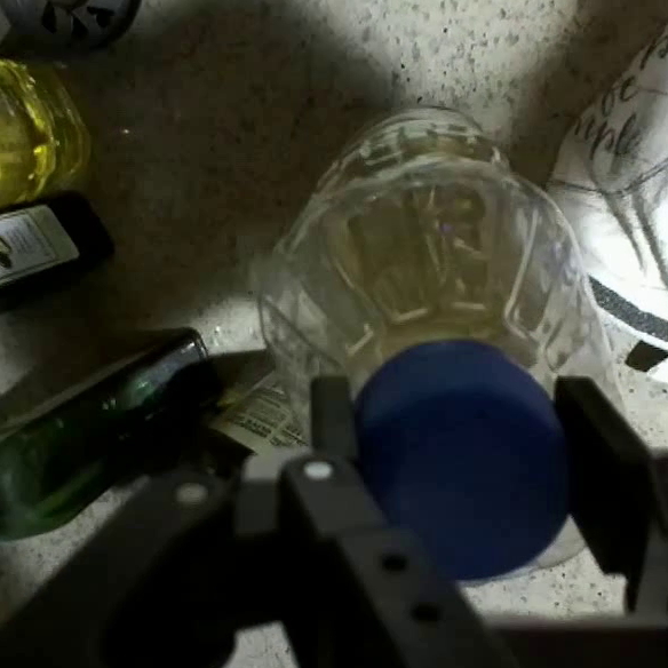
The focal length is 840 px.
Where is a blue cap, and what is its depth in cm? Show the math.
Pixel: (460, 437)
Opposite edges: (377, 370), (554, 536)
Size in pixels = sqrt((554 - 377)**2 + (536 - 370)**2) = 243 px
Actual size ~ 4.4 cm
Distance = focal length * actual size / size in pixels = 840 * 4.4 / 243 = 15.2 cm
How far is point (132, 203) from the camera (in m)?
0.583
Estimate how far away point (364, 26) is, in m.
0.495
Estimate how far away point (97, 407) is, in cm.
49.6
